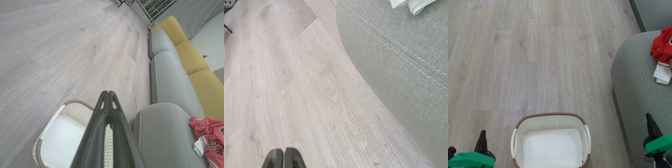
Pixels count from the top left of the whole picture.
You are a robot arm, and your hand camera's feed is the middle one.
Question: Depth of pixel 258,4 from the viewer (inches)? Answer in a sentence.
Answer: From the lens, pixel 258,4 is about 88.7 in away.

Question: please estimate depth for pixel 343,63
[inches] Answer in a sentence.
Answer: The range from the camera to pixel 343,63 is 38.2 in.

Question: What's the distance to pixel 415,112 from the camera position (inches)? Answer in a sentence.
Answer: The distance from the camera to pixel 415,112 is 12.4 in.

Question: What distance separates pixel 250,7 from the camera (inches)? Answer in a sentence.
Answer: Along the camera's viewing axis, pixel 250,7 is 94.2 in out.

